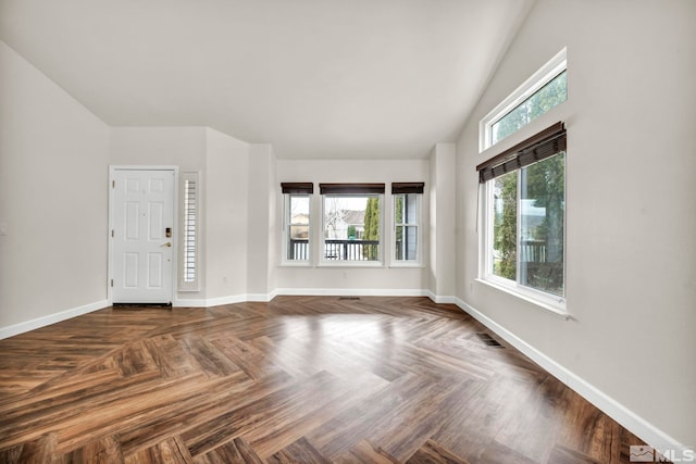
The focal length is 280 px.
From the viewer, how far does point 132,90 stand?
353 centimetres

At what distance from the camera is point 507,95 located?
9.87ft

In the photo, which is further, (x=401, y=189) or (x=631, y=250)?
(x=401, y=189)

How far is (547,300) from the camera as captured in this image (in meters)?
2.46

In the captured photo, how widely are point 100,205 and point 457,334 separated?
16.5ft

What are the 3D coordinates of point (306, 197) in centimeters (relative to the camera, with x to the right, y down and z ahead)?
(-76, -63, 514)

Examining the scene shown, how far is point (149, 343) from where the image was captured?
110 inches

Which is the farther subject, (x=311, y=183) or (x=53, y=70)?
(x=311, y=183)

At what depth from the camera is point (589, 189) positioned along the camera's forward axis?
6.40ft

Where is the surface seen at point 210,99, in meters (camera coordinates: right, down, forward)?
(-1.78, -1.72, 3.66)

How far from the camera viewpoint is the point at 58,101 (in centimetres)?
343

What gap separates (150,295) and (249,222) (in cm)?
176

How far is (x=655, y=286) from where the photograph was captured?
4.99 ft

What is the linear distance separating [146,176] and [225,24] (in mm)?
2624

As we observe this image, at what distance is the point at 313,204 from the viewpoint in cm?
506

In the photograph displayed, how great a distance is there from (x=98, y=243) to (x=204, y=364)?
2.99m

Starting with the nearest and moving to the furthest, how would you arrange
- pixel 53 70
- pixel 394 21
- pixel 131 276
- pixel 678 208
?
1. pixel 678 208
2. pixel 394 21
3. pixel 53 70
4. pixel 131 276

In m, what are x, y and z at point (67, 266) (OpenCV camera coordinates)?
(-3.52, 0.44, 3.55)

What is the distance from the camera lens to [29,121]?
3141 mm

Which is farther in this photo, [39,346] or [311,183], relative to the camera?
[311,183]

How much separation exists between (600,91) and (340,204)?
3.78 m

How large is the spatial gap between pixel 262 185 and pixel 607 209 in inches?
163

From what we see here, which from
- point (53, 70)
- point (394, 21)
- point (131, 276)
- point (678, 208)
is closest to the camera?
point (678, 208)
